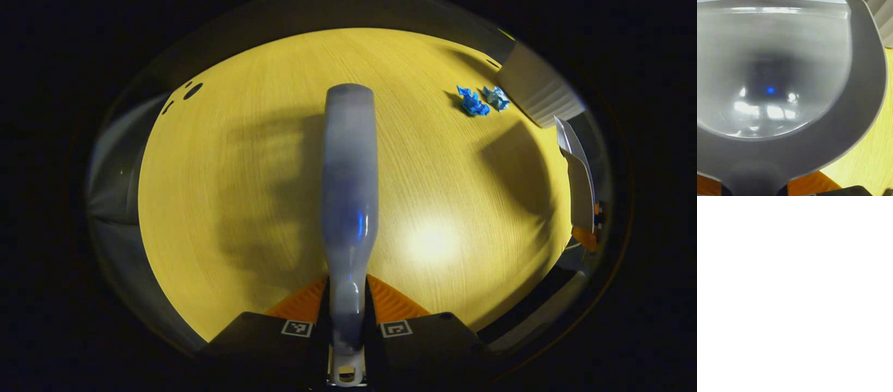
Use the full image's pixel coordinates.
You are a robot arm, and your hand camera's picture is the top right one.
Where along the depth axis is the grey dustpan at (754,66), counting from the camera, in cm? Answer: 15.1 cm
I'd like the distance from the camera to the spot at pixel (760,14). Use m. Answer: 0.144 m
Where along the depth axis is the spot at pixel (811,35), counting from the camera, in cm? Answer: 15.8 cm
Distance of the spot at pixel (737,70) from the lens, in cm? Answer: 14.8 cm
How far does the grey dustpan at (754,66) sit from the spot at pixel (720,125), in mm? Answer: 71 mm
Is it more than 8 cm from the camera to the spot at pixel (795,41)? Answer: yes
